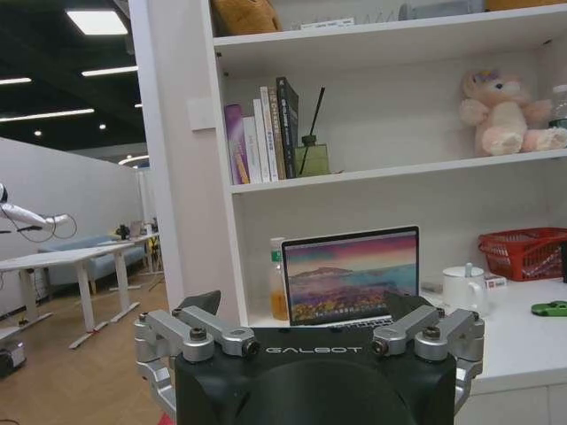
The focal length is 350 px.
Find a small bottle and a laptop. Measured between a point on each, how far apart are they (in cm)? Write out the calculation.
Small bottle: at (275, 278), depth ≈ 86.4 cm
Laptop: at (339, 274), depth ≈ 75.8 cm
Gap across the image ≈ 14.6 cm
Depth gap = 86.4 - 75.8 = 10.6 cm
Distance = √(gap across the image² + depth gap²) = √(14.6² + 10.6²) = 18.0 cm
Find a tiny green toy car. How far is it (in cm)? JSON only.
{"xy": [544, 309], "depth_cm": 71.1}
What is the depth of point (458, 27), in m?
0.847
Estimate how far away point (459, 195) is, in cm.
108.9
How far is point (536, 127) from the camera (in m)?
1.019
